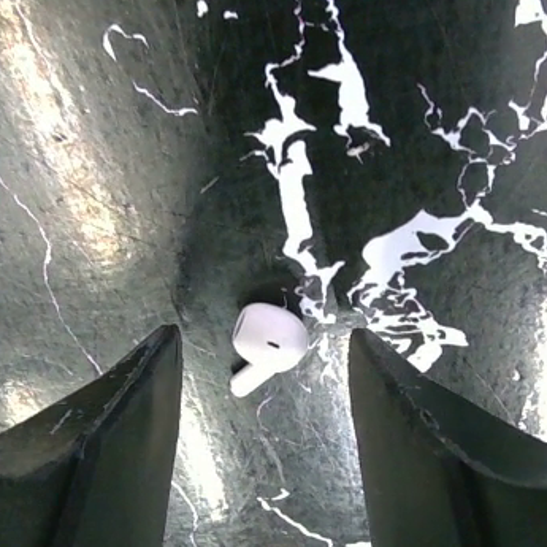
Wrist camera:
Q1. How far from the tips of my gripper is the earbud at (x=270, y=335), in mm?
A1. 5 mm.

